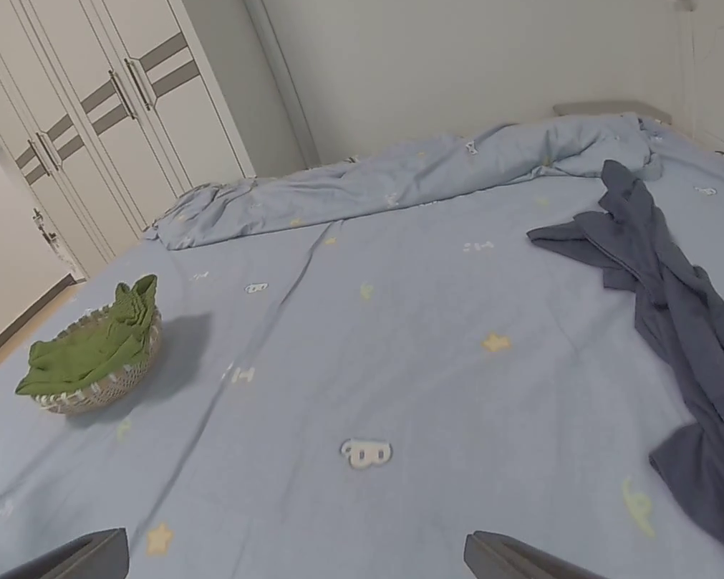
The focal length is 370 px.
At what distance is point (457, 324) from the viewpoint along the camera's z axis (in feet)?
1.55

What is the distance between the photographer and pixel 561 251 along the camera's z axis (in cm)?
55.6

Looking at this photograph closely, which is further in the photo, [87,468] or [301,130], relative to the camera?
[301,130]

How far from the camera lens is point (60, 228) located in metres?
1.89

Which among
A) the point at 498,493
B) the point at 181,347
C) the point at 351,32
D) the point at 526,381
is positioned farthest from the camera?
the point at 351,32

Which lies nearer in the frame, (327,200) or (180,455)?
(180,455)

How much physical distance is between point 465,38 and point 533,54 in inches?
11.34

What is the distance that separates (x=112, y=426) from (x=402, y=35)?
1.77 metres

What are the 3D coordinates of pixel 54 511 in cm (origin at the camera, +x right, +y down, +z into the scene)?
(-38.8, 27.3, 31.4)

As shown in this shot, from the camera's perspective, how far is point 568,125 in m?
0.83

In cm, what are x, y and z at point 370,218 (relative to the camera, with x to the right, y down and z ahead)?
(2.1, -15.7, 84.1)

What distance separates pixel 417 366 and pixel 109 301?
2.841ft

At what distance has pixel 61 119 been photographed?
4.738ft

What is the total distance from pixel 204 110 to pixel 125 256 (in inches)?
25.81

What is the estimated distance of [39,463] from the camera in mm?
391

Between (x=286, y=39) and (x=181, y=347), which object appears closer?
(x=181, y=347)

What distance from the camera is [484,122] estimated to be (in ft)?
5.34

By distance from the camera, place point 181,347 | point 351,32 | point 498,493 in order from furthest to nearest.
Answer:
point 351,32, point 181,347, point 498,493

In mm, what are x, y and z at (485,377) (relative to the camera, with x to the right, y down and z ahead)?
(134, 90, 387)

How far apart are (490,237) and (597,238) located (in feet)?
0.59

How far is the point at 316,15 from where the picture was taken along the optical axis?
1.51m

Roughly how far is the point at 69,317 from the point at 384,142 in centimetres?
153.3

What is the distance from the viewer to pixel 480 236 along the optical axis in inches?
25.91
